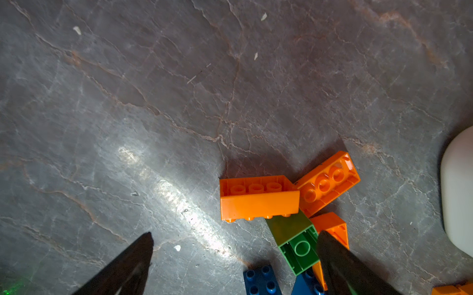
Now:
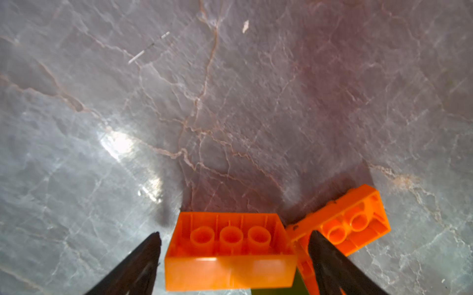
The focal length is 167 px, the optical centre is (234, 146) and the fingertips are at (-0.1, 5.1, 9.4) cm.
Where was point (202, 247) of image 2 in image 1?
[240, 193]
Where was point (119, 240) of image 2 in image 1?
[179, 201]
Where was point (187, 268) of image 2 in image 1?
[234, 202]
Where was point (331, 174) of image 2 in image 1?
[318, 146]
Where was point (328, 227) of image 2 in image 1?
[318, 181]
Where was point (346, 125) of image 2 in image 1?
[325, 112]
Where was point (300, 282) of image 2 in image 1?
[303, 216]
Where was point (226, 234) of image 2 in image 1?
[252, 187]
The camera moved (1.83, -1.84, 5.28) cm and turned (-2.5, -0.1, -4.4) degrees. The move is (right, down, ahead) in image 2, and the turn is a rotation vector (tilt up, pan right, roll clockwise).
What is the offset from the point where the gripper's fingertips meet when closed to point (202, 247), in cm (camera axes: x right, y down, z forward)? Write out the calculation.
Match in image 1: (240, 193)
Lens distortion: small
Without the rotation = (240, 193) rotated by (2.5, 0.1, 4.4) degrees = (237, 186)
Parallax in y = 186 - 247 = -61 px
Pixels from centre = 186 - 146 = 40 px
Depth = (focal length × move down - pixels from centre × move ahead) / parallax = (167 × (-1.84) - 40 × 5.28) / (-61) = (-307.28 - 211.2) / (-61) = -518.48 / (-61) = 8.5 cm
Right of the camera ≈ -1.6 cm
Down from the camera ≈ 4.9 cm
From the fingertips = (right, down, depth) - fingertips = (-1.6, 4.9, 8.5) - (-0.1, 5.1, 9.4) = (-1.5, -0.2, -0.9) cm
Between the fingers? yes
